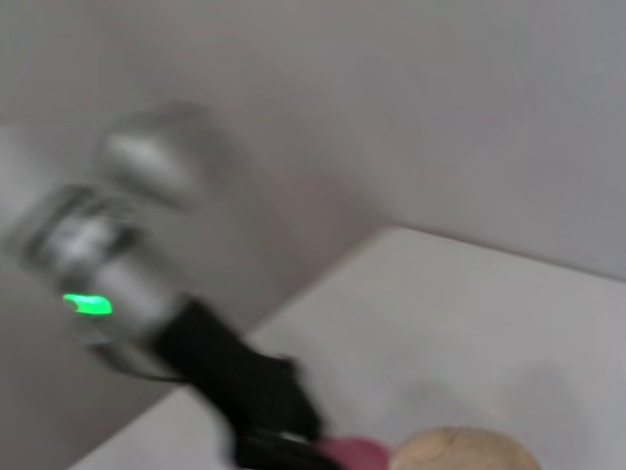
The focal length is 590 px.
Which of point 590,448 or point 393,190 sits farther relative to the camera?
point 393,190

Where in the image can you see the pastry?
(465, 451)

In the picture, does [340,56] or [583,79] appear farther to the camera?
[340,56]

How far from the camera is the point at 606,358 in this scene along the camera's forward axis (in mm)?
473

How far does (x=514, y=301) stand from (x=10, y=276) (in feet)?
2.88

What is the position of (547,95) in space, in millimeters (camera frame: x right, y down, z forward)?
(173, -107, 453)

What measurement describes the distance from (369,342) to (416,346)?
63 millimetres

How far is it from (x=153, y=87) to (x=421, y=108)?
0.69 metres

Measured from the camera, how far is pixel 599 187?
0.47 meters

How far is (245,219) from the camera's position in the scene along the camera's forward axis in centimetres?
112.7

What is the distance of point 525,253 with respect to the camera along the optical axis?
2.038ft

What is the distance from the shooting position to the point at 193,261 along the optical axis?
1123mm

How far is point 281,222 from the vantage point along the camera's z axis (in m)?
1.14

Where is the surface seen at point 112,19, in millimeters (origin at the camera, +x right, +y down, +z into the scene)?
(-370, -389, 1070)

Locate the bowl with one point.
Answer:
(352,453)

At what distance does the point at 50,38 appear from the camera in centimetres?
104.3

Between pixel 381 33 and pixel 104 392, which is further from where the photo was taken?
pixel 104 392

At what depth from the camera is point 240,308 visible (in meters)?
1.19

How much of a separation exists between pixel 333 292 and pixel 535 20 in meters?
0.45
